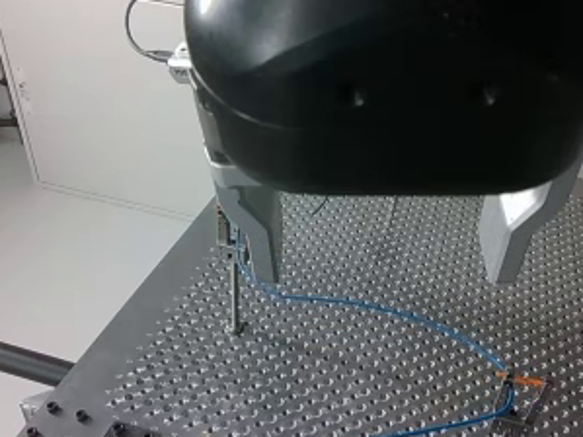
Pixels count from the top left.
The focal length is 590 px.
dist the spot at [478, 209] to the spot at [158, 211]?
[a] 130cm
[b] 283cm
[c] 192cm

[a] 130cm

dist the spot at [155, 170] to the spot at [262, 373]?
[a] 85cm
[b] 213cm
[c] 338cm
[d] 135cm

[d] 135cm

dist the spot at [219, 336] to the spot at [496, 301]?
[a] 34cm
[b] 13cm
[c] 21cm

[a] 34cm

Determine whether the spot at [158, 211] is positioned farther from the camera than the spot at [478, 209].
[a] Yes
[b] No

[a] Yes

